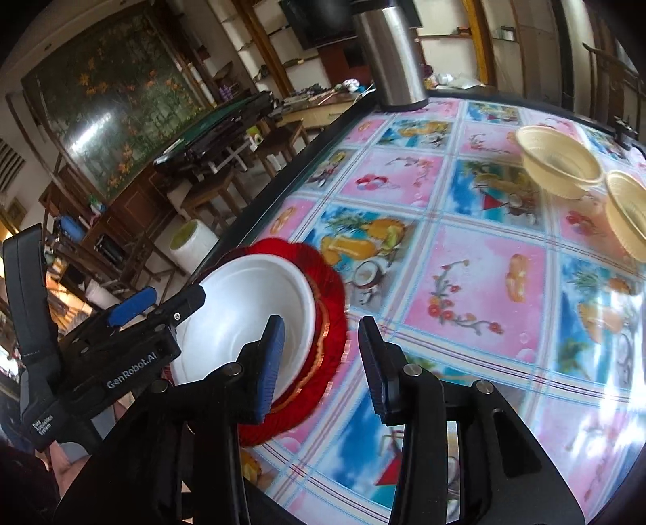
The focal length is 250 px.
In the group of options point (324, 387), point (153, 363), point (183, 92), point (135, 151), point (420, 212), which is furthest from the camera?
point (183, 92)

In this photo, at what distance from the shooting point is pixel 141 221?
7.223 ft

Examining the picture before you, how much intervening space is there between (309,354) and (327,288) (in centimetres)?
5.6

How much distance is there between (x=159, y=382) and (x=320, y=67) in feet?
9.637

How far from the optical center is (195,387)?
2.73 inches

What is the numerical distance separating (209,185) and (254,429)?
5.058 ft

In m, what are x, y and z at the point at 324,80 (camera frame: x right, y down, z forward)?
(0.052, -2.007, 2.197)

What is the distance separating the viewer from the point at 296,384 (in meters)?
0.153

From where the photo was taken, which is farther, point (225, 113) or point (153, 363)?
point (225, 113)

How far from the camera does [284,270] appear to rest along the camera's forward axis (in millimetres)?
207

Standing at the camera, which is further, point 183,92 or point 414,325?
point 183,92

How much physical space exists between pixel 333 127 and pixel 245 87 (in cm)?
307.1

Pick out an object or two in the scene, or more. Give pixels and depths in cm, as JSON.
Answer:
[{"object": "patterned tablecloth", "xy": [477, 290], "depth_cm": 19.1}, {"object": "white bowl", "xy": [250, 306], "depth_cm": 24.1}]

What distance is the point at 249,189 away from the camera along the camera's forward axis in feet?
6.930

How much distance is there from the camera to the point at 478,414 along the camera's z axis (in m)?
0.054

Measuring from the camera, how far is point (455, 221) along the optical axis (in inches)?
9.57

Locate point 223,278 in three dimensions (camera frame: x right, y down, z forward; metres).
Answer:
(-0.095, 0.014, 0.234)

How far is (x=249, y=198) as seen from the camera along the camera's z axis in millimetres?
1617
